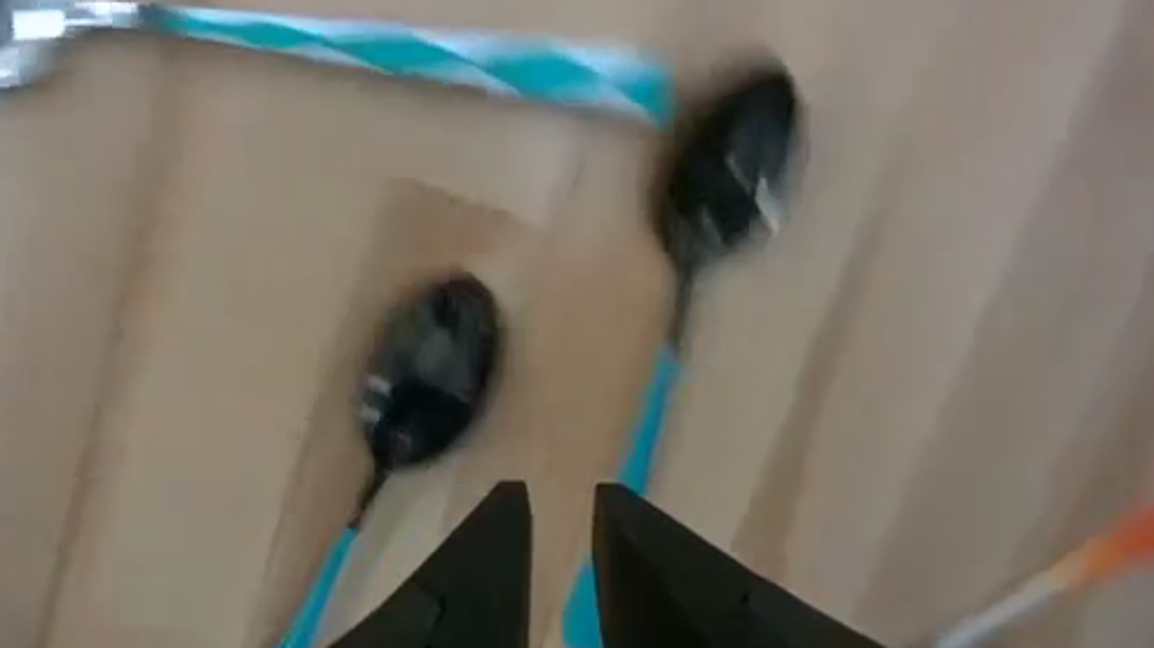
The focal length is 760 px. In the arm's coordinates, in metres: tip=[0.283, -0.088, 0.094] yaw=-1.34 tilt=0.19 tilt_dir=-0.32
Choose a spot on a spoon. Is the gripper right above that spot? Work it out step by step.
Spoon: pixel (431, 363)
Spot straight below the gripper: (495, 385)
Offset right in the image ~ -0.017 m
Offset up in the image ~ 0.006 m
Image right, in the arm's axes = (cos(yaw), sin(yaw)) = (cos(-1.34), sin(-1.34)) = (0.229, -0.973)
Image up, in the arm's axes = (-sin(yaw), cos(yaw)) = (0.973, 0.229)
Move = offset right * image right + offset up * image up = -0.017 * (0.229, -0.973) + 0.006 * (0.973, 0.229) = (0.002, 0.018) m
Goal = tip + move = (0.283, -0.088) + (0.002, 0.018) = (0.285, -0.070) m
Length of the move = sqrt(0.002**2 + 0.018**2) = 0.018 m
Lined up (within 0.02 m)? 0.018 < 0.02, so yes
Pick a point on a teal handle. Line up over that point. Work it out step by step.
Teal handle: pixel (328, 576)
Spot straight below the gripper: (495, 385)
Offset right in the image ~ -0.047 m
Offset up in the image ~ -0.057 m
Image right, in the arm's axes = (cos(yaw), sin(yaw)) = (cos(-1.34), sin(-1.34)) = (0.229, -0.973)
Image up, in the arm's axes = (-sin(yaw), cos(yaw)) = (0.973, 0.229)
Move = offset right * image right + offset up * image up = -0.047 * (0.229, -0.973) + (-0.057) * (0.973, 0.229) = (-0.066, 0.033) m
Goal = tip + move = (0.283, -0.088) + (-0.066, 0.033) = (0.217, -0.055) m
Length of the move = sqrt((-0.066)**2 + 0.033**2) = 0.074 m
Lined up before moving (within 0.02 m)? 0.074 >= 0.02, so no
